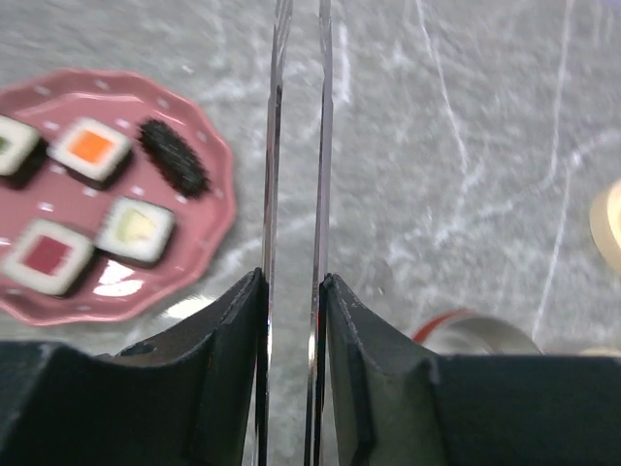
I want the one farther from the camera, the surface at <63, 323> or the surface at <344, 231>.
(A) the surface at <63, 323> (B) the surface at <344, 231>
(B)

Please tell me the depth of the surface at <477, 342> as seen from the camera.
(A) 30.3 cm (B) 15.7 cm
(A)

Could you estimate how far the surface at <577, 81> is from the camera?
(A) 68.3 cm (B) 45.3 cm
(B)

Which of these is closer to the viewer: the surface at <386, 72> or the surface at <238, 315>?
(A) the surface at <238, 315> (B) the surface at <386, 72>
(A)

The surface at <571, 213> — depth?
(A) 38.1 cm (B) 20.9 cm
(A)

